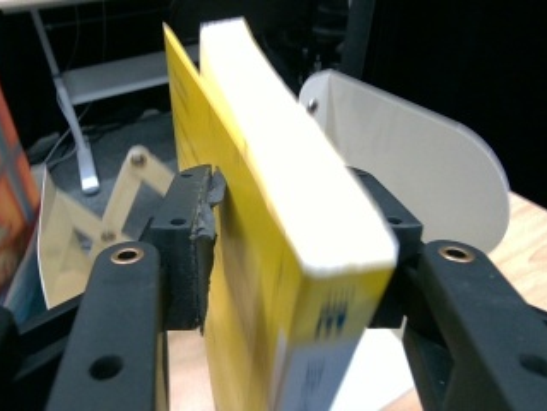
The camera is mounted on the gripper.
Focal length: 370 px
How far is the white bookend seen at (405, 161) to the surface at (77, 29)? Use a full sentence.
The surface at (77, 29) lies at a distance from the white bookend seen at (405, 161) of about 1733 millimeters.
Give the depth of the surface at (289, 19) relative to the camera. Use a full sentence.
The surface at (289, 19) appears at a camera distance of 1128 millimeters.
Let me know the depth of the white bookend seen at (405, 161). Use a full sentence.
From the lens, the white bookend seen at (405, 161) is about 220 millimeters away.
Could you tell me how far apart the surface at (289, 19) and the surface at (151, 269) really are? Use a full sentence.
Measured in 3D, the distance from the surface at (289, 19) to the surface at (151, 269) is 1210 millimeters.
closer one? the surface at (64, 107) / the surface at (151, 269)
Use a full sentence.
Depth-wise, of the surface at (64, 107) and the surface at (151, 269), the nearer is the surface at (151, 269).
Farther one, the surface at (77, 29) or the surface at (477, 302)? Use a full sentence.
Between the surface at (77, 29) and the surface at (477, 302), the more distant from the lens is the surface at (77, 29).
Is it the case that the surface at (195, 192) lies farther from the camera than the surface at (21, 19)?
No.
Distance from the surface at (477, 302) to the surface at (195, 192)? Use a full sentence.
Going straight from the surface at (195, 192) to the surface at (477, 302) covers 64 millimeters.
